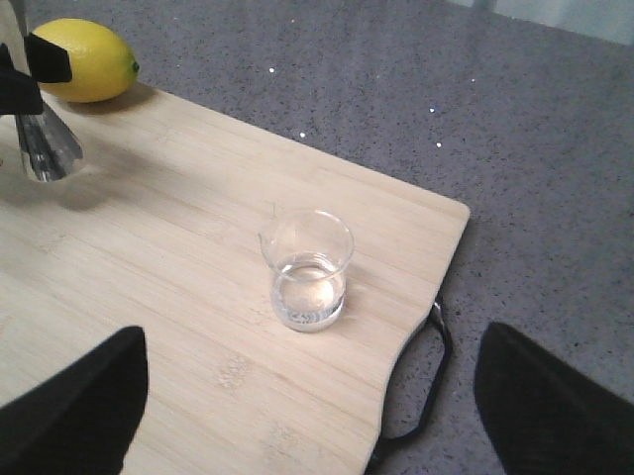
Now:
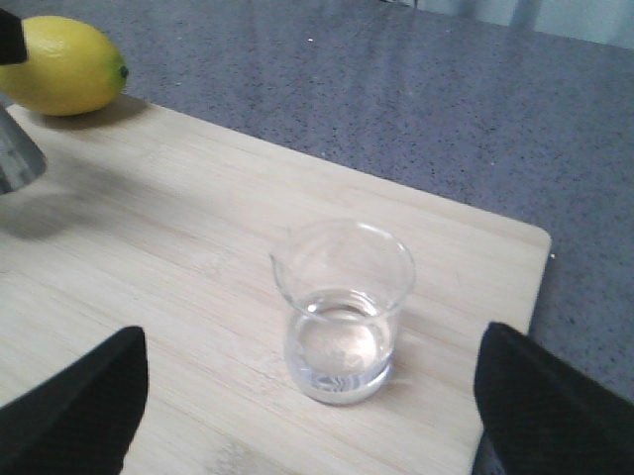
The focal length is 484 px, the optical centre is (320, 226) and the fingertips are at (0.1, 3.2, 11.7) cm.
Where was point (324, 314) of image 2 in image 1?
[297, 271]
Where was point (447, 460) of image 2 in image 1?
[376, 367]
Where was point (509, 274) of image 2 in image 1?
[434, 240]
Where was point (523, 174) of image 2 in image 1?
[462, 154]
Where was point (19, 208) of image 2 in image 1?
[64, 184]
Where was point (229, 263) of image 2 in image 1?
[229, 231]
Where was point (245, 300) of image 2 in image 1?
[241, 259]
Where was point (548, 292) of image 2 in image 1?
[465, 253]
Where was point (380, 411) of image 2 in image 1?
[335, 336]
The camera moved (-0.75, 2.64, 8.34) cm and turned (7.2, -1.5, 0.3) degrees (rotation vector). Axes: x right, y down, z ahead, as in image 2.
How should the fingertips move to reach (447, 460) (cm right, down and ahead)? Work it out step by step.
Match in image 1: (376, 367)
Lens distortion: small
Without the rotation = (376, 367) rotated by (-7.2, 1.5, -0.3) degrees = (393, 436)
Shift in x = 393 − 447 = -54 px
Pixels from centre = 393 − 320 = 73 px
Depth = (focal length × move right − pixels from centre × move ahead) / shift = (484 × (-0.75) − 73 × 8.34) / (-54) = (-363 − 608.82) / (-54) = -971.82 / (-54) = 18.0 cm
Right of the camera = (x − centre x) × depth / focal length = (447 − 320) × 18.0 / 484 = 4.7 cm
Down from the camera = (y − centre y) × depth / focal length = (460 − 226) × 18.0 / 484 = 8.7 cm
From the fingertips = (right, down, depth) − fingertips = (4.7, 8.7, 18.0) − (0.1, 3.2, 11.7) = (4.6, 5.5, 6.3) cm
Is that point where the fingertips would close? no
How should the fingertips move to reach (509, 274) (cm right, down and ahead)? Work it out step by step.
Match in image 1: (434, 240)
Lens distortion: small
Without the rotation = (434, 240) rotated by (-7.2, 1.5, -0.3) degrees = (449, 301)
Shift in x = 449 − 509 = -60 px
Pixels from centre = 449 − 320 = 129 px
Depth = (focal length × move right − pixels from centre × move ahead) / shift = (484 × (-0.75) − 129 × 8.34) / (-60) = (-363 − 1075.86) / (-60) = -1438.86 / (-60) = 24.0 cm
Right of the camera = (x − centre x) × depth / focal length = (509 − 320) × 24.0 / 484 = 9.4 cm
Down from the camera = (y − centre y) × depth / focal length = (274 − 226) × 24.0 / 484 = 2.4 cm
From the fingertips = (right, down, depth) − fingertips = (9.4, 2.4, 24.0) − (0.1, 3.2, 11.7) = (9.3, -0.8, 12.3) cm
Is that point where the fingertips would close? no
